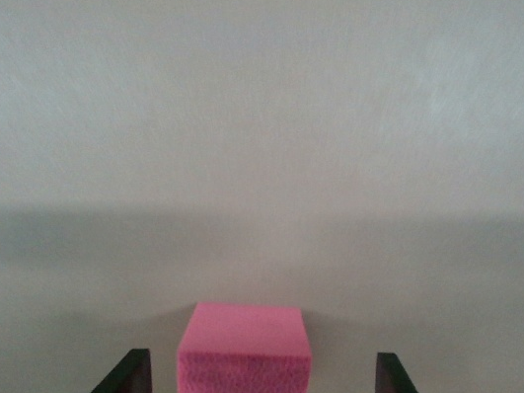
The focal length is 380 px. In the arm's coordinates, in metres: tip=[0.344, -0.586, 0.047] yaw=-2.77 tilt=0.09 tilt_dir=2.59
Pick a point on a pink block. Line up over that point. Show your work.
Pink block: at (244, 355)
Where the gripper would land: (264, 371)
Offset right in the picture ~ -0.007 m
Offset up in the picture ~ 0.009 m
Picture right, in the arm's axes = (cos(yaw), sin(yaw)) = (cos(-2.77), sin(-2.77)) = (-0.932, -0.363)
Picture up, in the arm's axes = (-sin(yaw), cos(yaw)) = (0.363, -0.932)
Move = offset right * picture right + offset up * picture up = -0.007 * (-0.932, -0.363) + 0.009 * (0.363, -0.932) = (0.010, -0.006) m
Goal = tip + move = (0.344, -0.586) + (0.010, -0.006) = (0.354, -0.592) m
Distance to move = sqrt(0.010**2 + (-0.006)**2) = 0.012 m
Lined up before the move (within 0.02 m)? 0.012 < 0.02, so yes
